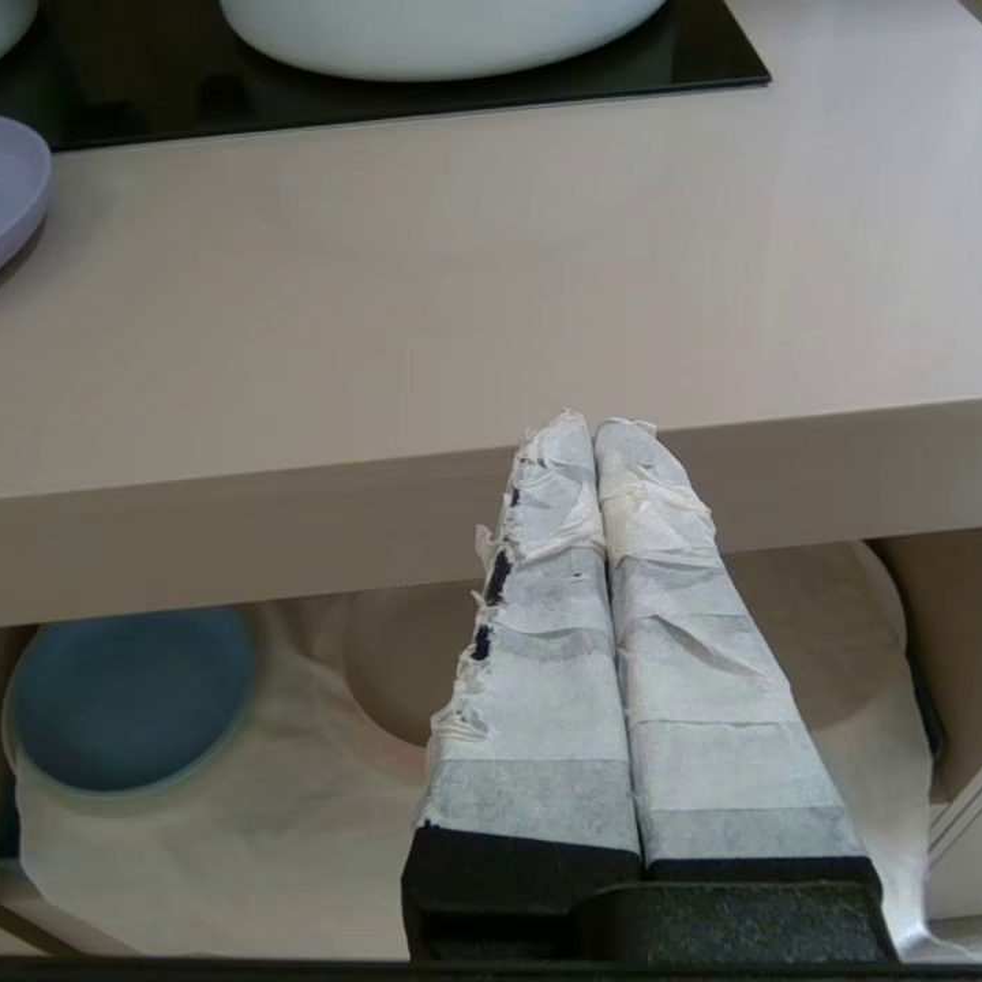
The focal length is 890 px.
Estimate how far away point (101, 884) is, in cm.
69.1
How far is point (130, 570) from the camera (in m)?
0.381
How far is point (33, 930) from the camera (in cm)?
76.1
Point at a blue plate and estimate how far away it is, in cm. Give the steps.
Pixel: (131, 683)
Endpoints: (10, 716), (251, 692)
Apparent size = sqrt((251 - 10)^2 + (716 - 692)^2) = 242 px
Actual size ≈ 19.7 cm
Depth = focal length * actual size / apparent size = 890 * 19.7 / 242 = 72.5 cm
